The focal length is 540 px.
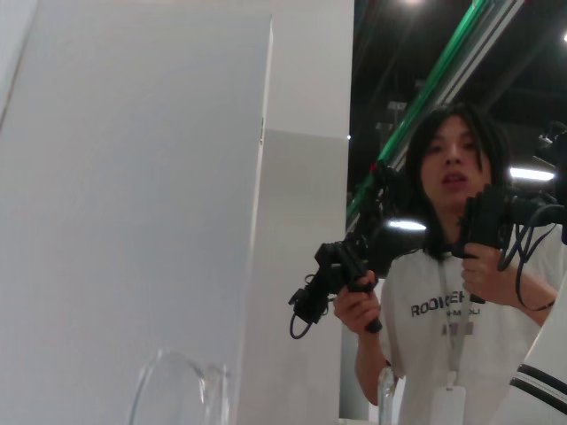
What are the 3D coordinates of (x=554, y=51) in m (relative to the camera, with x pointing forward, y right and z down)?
(3.621, 1.838, -1.091)

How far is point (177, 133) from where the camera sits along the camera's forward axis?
0.818 metres

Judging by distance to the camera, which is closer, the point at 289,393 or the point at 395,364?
the point at 395,364

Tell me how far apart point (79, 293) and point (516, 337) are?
2.395 ft

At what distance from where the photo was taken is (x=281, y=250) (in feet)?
6.087

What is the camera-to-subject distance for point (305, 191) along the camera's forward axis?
6.243 ft

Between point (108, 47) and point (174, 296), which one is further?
point (108, 47)

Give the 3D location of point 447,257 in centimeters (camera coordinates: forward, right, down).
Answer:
(109.9, 34.5, 8.4)

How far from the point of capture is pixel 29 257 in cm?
74.4

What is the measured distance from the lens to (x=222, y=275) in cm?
75.5

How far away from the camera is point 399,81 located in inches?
159.74

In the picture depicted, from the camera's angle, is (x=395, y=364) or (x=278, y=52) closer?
(x=395, y=364)

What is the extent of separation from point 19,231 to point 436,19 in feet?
10.960

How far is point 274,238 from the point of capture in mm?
1865

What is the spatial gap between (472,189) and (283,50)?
40.53 inches

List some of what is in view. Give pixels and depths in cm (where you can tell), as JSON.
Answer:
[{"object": "person", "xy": [451, 293], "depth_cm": 105.7}, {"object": "clear lens", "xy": [173, 390]}]

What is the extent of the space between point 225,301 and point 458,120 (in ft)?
2.105

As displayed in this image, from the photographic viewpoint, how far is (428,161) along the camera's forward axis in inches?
44.77
